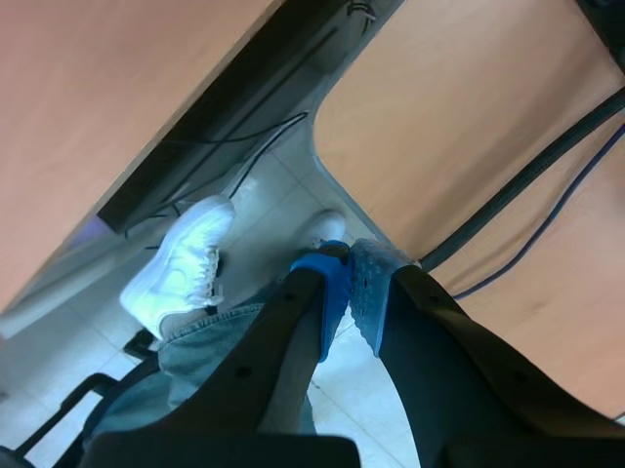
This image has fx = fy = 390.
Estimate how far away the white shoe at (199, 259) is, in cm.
66.6
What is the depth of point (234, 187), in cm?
110.4
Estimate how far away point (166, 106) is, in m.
0.366
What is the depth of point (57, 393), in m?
1.393
